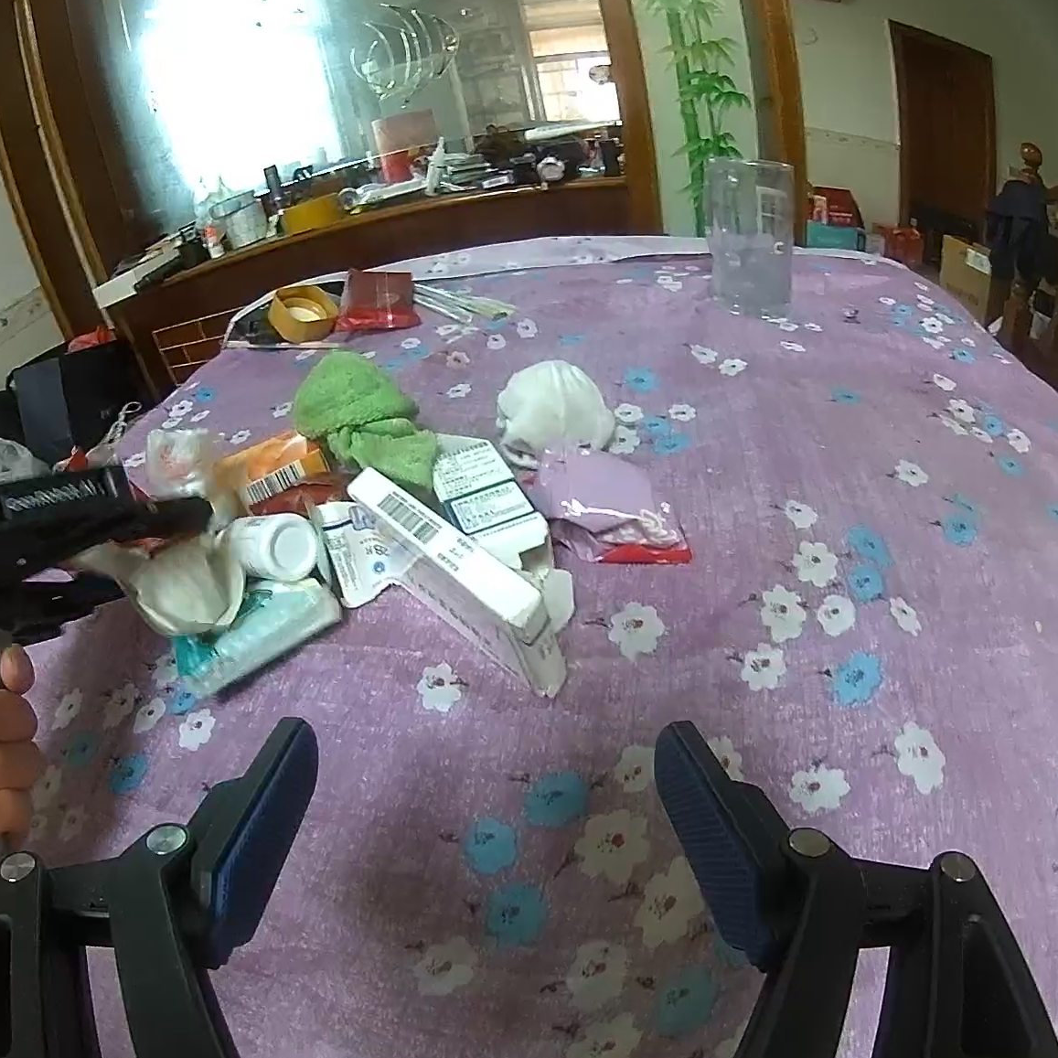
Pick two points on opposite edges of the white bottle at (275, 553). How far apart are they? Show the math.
Real span ≈ 2.9 cm
Edges: (271, 515), (278, 582)
Apparent span = √((278 − 271)² + (582 − 515)²) = 67 px
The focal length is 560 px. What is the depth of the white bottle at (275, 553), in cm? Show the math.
Distance = focal length × real span / apparent span = 560 × 2.9 / 67 = 24.2 cm
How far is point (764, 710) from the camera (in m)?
0.179
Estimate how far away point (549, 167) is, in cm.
66.4
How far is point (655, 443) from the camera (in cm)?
30.6
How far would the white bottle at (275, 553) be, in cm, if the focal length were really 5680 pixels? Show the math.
Distance = focal length × real span / apparent span = 5680 × 2.9 / 67 = 245.9 cm
